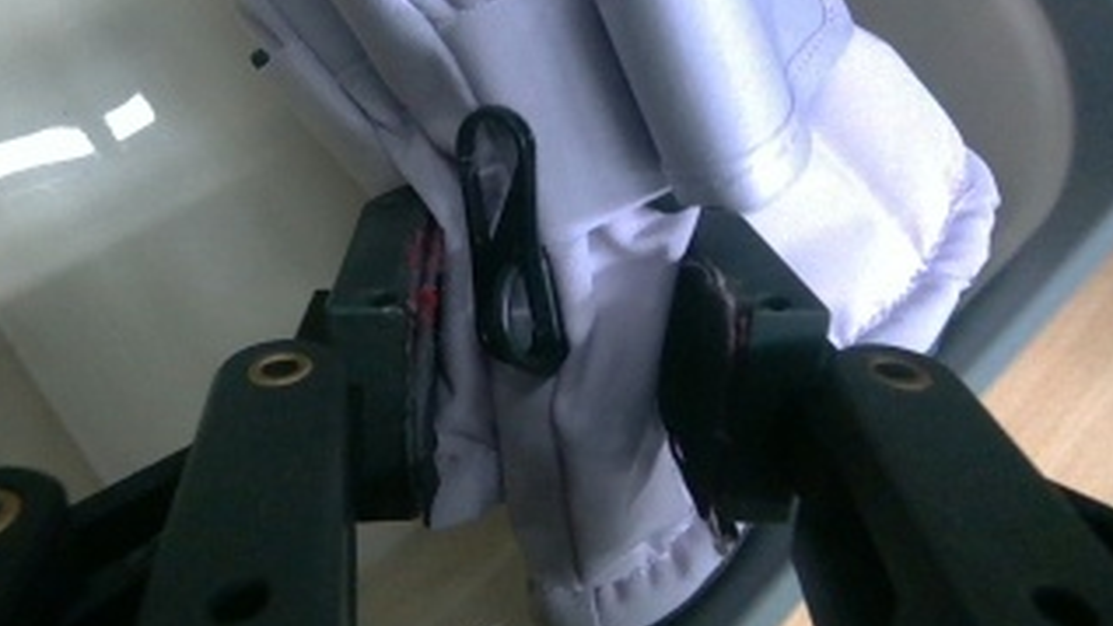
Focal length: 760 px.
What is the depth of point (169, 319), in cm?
15.9
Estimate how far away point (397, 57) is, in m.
0.086
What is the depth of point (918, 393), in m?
0.067
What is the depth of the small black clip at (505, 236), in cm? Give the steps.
Real span ~ 3.1 cm
Edges: (484, 109), (528, 371)
Apparent span = sqrt((528 - 484)**2 + (371 - 109)**2) = 266 px
Distance = focal length * real span / apparent span = 760 * 3.1 / 266 = 8.9 cm
